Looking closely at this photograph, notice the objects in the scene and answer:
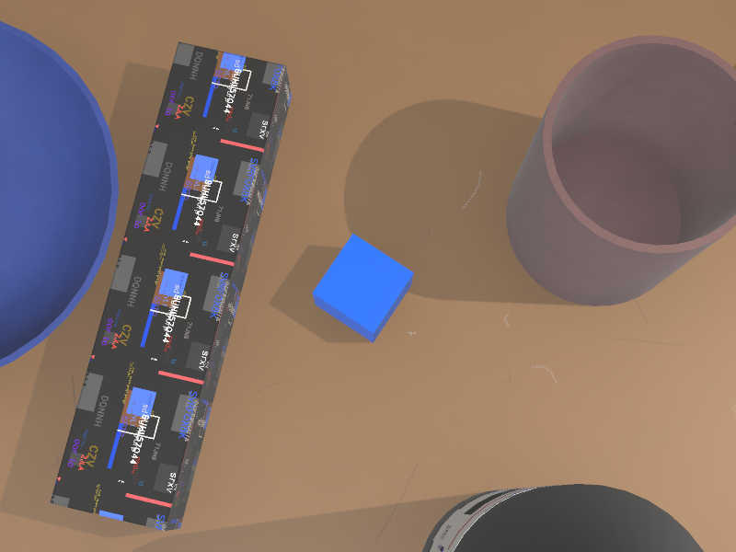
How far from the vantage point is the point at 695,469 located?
0.508m

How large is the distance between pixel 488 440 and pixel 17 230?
0.228m

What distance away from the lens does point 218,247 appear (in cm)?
48.5

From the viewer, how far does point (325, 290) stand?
19.35 inches

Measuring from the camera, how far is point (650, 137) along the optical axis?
51.3cm

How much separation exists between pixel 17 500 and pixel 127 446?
0.234 feet

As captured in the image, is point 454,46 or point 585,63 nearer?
point 585,63

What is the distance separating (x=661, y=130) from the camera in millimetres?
500

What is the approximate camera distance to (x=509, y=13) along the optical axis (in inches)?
21.54

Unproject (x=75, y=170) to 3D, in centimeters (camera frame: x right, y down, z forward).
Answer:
(-12.9, -4.6, 51.8)

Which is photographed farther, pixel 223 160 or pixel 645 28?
pixel 645 28

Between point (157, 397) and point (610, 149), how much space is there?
0.750ft

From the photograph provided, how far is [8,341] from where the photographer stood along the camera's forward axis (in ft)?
1.620

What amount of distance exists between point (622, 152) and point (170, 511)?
0.252 m

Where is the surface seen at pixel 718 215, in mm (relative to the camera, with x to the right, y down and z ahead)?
(136, -23, 454)

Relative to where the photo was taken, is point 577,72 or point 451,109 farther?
point 451,109

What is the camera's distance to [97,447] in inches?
18.49
